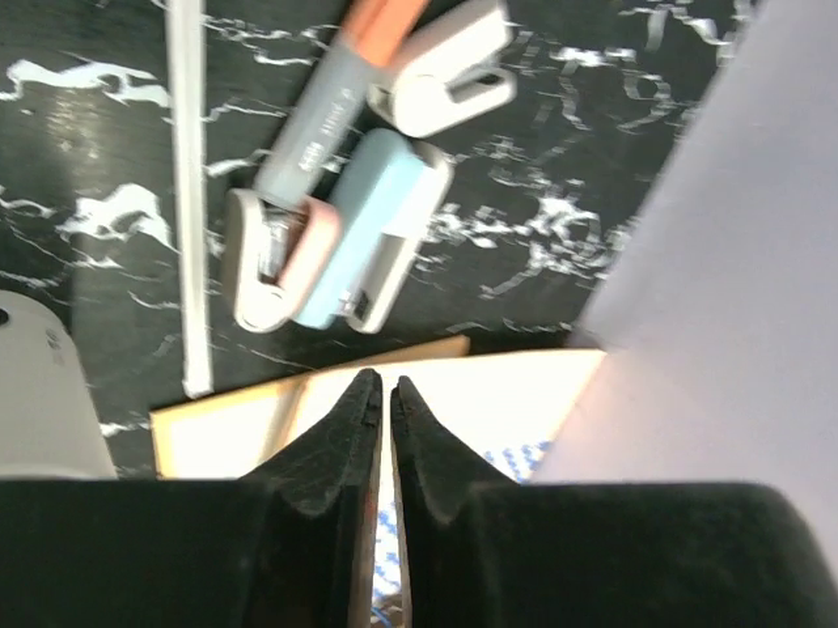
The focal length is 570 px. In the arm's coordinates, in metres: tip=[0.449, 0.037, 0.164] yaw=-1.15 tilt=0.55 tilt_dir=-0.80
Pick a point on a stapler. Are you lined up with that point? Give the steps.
Stapler: pixel (441, 84)
Where the gripper would land: (220, 174)
Gap right in the image ≈ 0.093 m
Gap up in the image ≈ 0.032 m
Image right, in the arm's axes = (cos(yaw), sin(yaw)) = (cos(-1.15), sin(-1.15)) = (0.408, -0.913)
Image up, in the arm's axes = (-sin(yaw), cos(yaw)) = (0.913, 0.408)
Move = gap right × image right + gap up × image up = 0.093 × (0.408, -0.913) + 0.032 × (0.913, 0.408) = (0.067, -0.072) m
New position = tip + move = (0.449, 0.037) + (0.067, -0.072) = (0.516, -0.035) m
Length of the move = √(0.067² + (-0.072)²) = 0.098 m
Lined up (within 0.02 m)? 0.098 ≥ 0.02, so no
